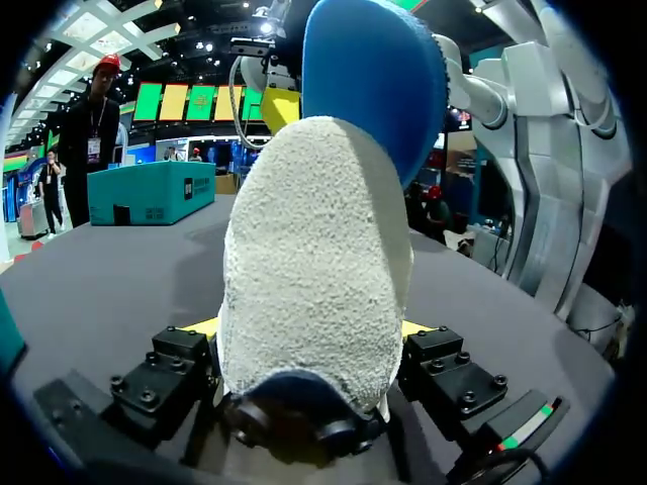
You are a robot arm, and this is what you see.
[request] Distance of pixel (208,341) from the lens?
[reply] 7.2 cm.
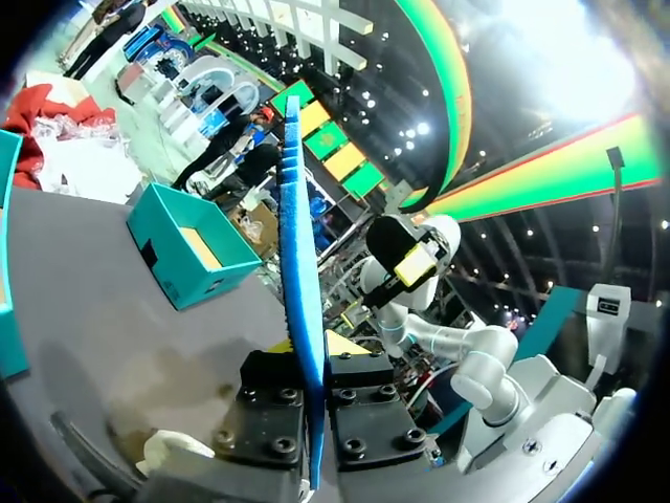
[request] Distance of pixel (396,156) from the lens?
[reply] 580.8 cm.
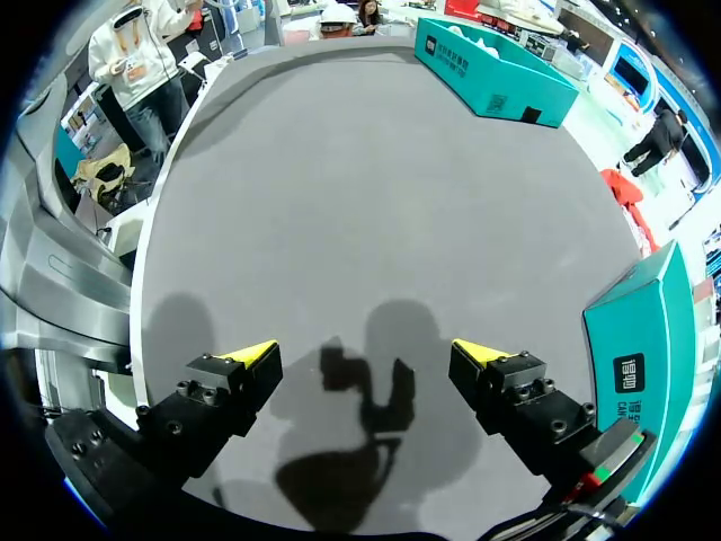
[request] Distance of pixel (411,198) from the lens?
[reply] 28.8 cm.
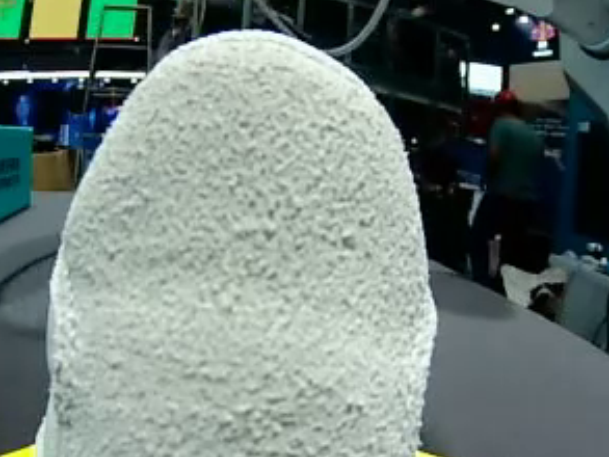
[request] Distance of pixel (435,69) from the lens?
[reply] 278.5 cm.
